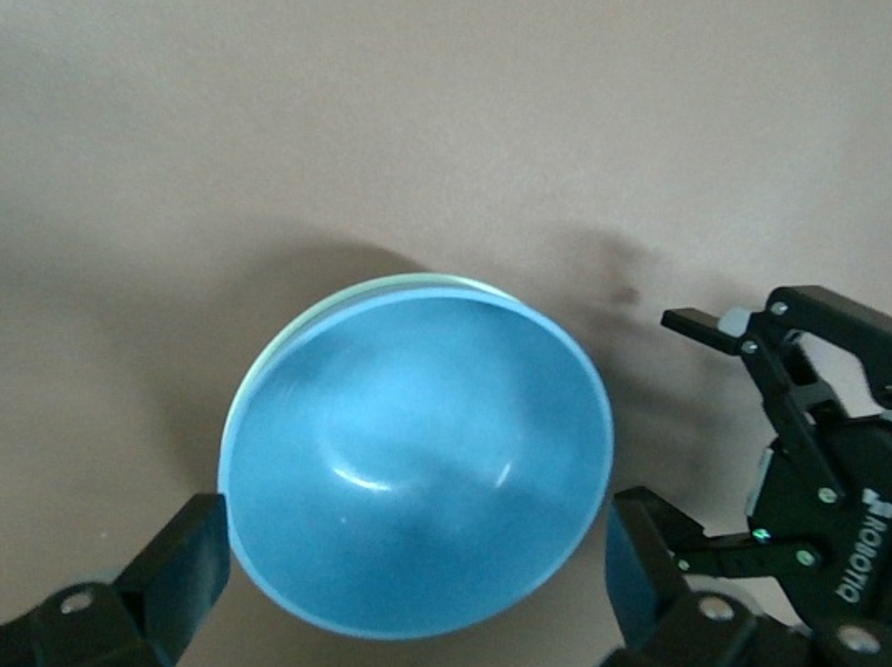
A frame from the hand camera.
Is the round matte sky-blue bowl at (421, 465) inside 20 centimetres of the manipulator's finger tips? yes
